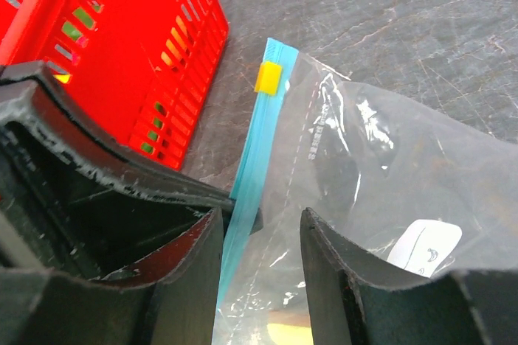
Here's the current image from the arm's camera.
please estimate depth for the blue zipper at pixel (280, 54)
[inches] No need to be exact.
approximately 6 inches

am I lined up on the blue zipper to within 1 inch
nope

